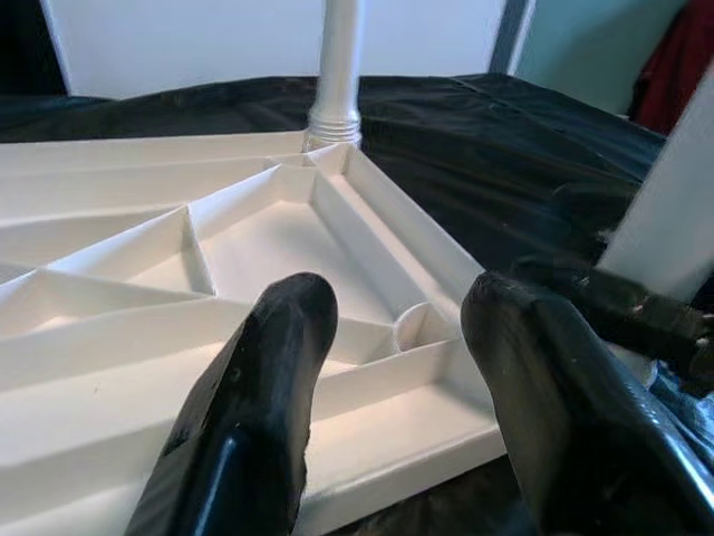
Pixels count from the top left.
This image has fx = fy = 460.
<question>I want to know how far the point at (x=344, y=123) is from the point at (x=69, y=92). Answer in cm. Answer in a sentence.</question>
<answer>The distance separating the point at (x=344, y=123) and the point at (x=69, y=92) is roughly 41.5 centimetres.</answer>
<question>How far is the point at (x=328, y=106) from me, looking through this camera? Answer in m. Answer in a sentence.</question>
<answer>The range from the camera to the point at (x=328, y=106) is 0.384 metres.</answer>
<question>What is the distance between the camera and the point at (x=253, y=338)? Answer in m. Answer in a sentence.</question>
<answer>The z-distance from the camera to the point at (x=253, y=338) is 0.071 metres.</answer>
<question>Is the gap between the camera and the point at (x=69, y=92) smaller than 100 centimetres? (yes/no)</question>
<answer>yes</answer>
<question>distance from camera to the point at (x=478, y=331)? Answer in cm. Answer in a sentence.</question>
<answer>From the viewpoint of this photo, the point at (x=478, y=331) is 9.6 centimetres away.</answer>
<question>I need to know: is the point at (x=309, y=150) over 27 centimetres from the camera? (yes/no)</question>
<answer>yes</answer>
